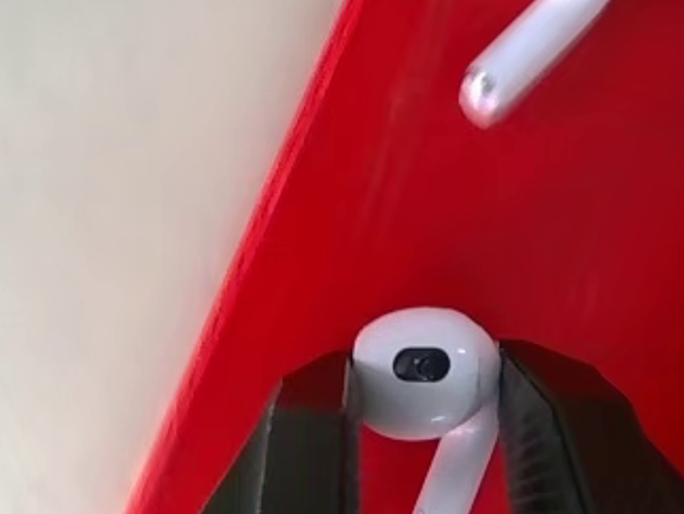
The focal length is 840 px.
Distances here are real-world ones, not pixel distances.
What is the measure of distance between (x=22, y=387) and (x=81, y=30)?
4.5cm

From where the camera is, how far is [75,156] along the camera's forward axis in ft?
0.351

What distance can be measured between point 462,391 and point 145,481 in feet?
0.141

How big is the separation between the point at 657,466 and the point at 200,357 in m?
0.059

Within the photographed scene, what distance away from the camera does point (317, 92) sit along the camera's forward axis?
0.107 meters

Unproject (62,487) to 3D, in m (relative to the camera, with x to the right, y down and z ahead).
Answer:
(-0.036, 0.030, 0.110)

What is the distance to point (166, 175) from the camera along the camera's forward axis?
107 millimetres

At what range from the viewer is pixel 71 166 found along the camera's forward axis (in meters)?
0.107

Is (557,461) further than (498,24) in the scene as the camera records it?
No

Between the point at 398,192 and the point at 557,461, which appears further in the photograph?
the point at 398,192

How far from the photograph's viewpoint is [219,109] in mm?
107

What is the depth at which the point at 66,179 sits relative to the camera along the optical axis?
0.351ft

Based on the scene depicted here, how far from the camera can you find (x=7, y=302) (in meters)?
0.108

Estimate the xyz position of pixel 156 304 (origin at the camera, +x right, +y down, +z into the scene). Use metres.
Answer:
(-0.023, 0.006, 0.108)

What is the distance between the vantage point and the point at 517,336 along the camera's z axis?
0.363 feet

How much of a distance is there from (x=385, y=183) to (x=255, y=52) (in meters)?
0.023

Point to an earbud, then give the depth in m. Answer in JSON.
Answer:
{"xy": [432, 404], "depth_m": 0.096}
